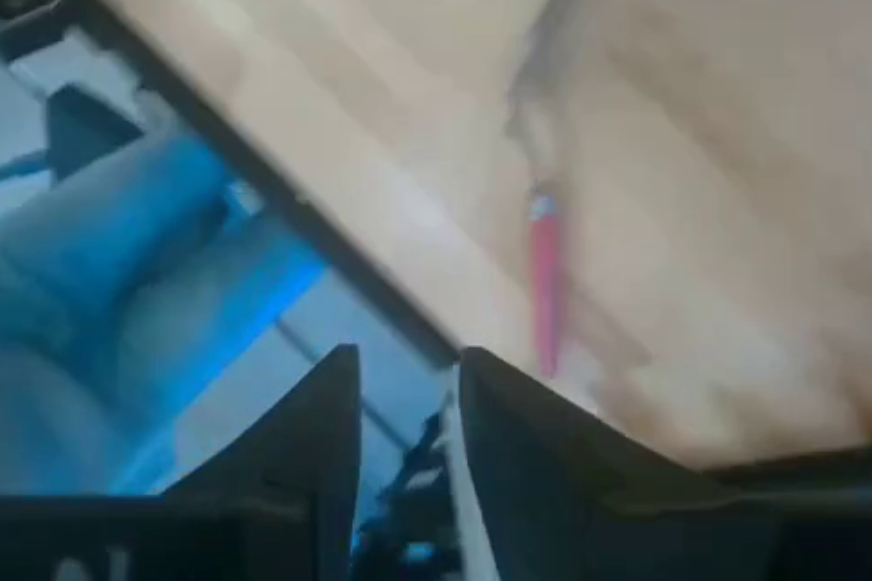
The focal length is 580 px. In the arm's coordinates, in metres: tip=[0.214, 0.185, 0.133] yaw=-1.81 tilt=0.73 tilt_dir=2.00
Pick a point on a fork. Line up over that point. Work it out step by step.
Fork: pixel (543, 290)
Spot straight below the gripper: (640, 85)
Offset right in the picture ~ -0.010 m
Offset up in the picture ~ -0.104 m
Picture right, in the arm's axes = (cos(yaw), sin(yaw)) = (cos(-1.81), sin(-1.81)) = (-0.237, -0.972)
Picture up, in the arm's axes = (-sin(yaw), cos(yaw)) = (0.972, -0.237)
Move = offset right * picture right + offset up * picture up = -0.010 * (-0.237, -0.972) + (-0.104) * (0.972, -0.237) = (-0.099, 0.034) m
Target = tip + move = (0.214, 0.185) + (-0.099, 0.034) = (0.115, 0.219) m
Distance to move = sqrt((-0.099)**2 + 0.034**2) = 0.105 m
Lined up to begin with (within 0.02 m)? 0.105 >= 0.02, so no
